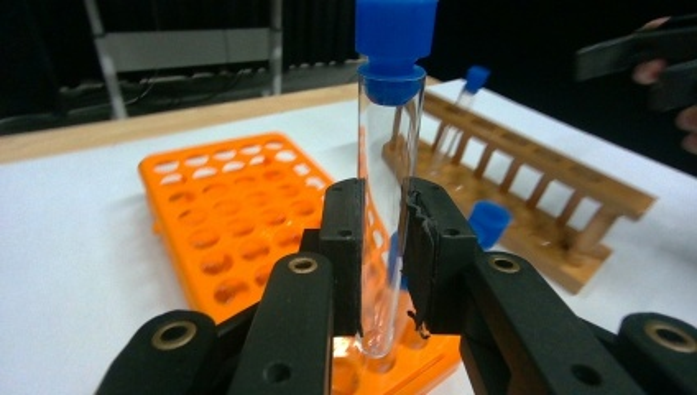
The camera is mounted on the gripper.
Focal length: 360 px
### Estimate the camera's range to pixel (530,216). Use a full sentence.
The camera sees pixel (530,216) at a depth of 336 millimetres.

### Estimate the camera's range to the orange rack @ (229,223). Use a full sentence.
The camera sees the orange rack @ (229,223) at a depth of 229 millimetres.

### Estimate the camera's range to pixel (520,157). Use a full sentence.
The camera sees pixel (520,157) at a depth of 284 millimetres.

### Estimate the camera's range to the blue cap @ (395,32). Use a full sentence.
The camera sees the blue cap @ (395,32) at a depth of 57 millimetres.

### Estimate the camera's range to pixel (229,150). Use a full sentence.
The camera sees pixel (229,150) at a depth of 301 millimetres.

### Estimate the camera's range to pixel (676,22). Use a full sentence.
The camera sees pixel (676,22) at a depth of 287 millimetres.

